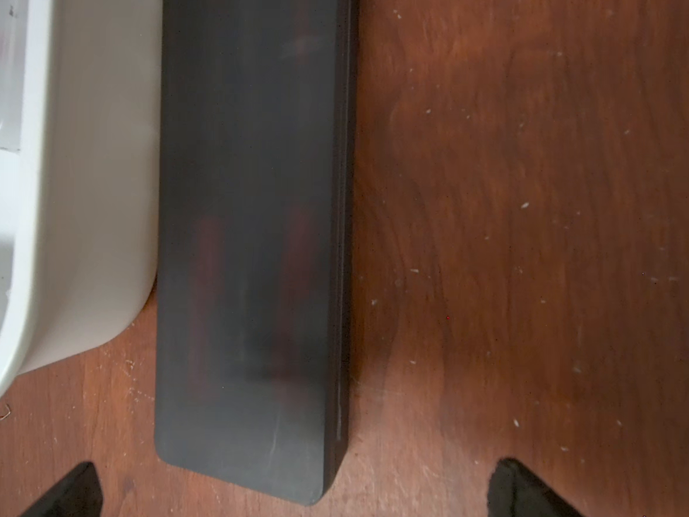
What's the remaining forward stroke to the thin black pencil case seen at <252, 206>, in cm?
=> about 6.2 cm
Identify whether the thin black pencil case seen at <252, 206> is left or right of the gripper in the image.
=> left
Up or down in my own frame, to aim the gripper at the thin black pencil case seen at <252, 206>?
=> up
